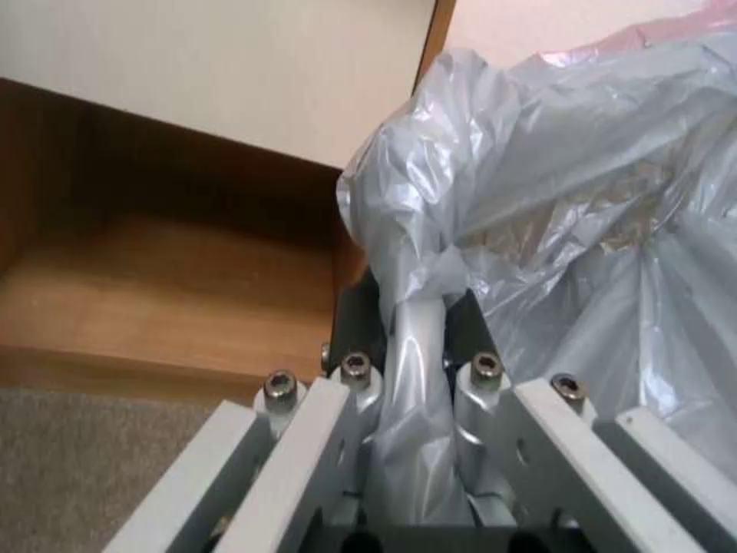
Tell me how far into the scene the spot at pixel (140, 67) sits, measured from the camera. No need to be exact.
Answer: approximately 25 cm
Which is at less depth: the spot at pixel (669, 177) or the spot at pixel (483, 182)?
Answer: the spot at pixel (483, 182)
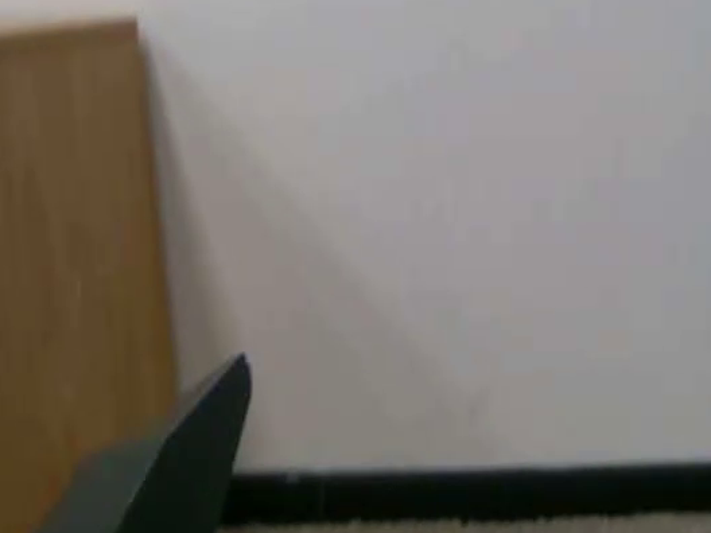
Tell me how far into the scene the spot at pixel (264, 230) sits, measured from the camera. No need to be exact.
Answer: approximately 73 cm
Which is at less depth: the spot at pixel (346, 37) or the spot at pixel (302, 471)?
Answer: the spot at pixel (346, 37)
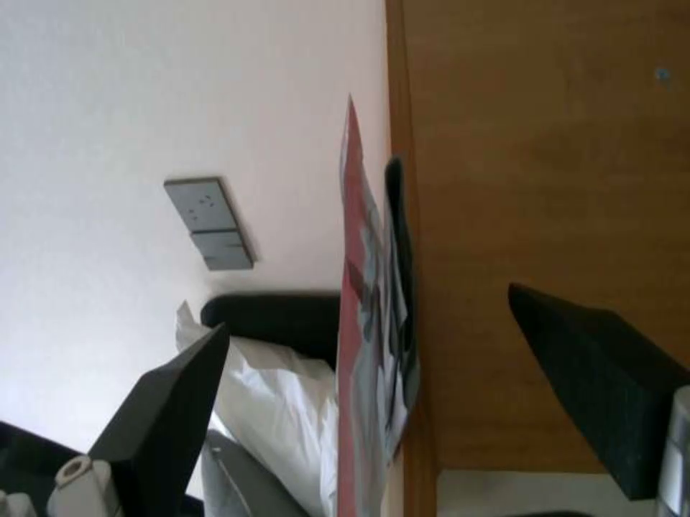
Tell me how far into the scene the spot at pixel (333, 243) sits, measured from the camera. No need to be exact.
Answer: approximately 60 cm
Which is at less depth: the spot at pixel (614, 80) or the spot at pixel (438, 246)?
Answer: the spot at pixel (438, 246)
